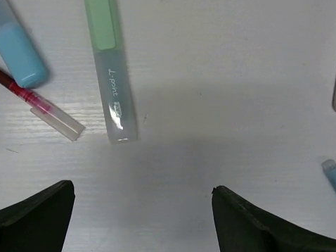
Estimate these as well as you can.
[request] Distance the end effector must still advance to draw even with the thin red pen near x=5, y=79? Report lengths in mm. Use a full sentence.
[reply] In the gripper's forward direction, the gap from the tips to the thin red pen near x=5, y=79 measures 102 millimeters.
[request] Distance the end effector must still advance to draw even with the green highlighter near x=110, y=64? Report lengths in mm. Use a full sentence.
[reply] In the gripper's forward direction, the gap from the tips to the green highlighter near x=110, y=64 measures 115 millimeters.
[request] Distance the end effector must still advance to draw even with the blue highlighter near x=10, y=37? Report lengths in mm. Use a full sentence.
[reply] In the gripper's forward direction, the gap from the tips to the blue highlighter near x=10, y=37 measures 115 millimeters.
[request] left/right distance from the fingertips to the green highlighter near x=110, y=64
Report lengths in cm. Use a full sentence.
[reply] The off-center distance of the green highlighter near x=110, y=64 from the gripper centerline is 2.8 centimeters left.
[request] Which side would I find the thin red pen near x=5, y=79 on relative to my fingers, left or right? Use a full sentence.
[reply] Relative to the gripper, the thin red pen near x=5, y=79 is on the left.
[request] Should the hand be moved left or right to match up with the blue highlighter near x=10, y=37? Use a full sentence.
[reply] In this image, the blue highlighter near x=10, y=37 sits on the gripper's left.
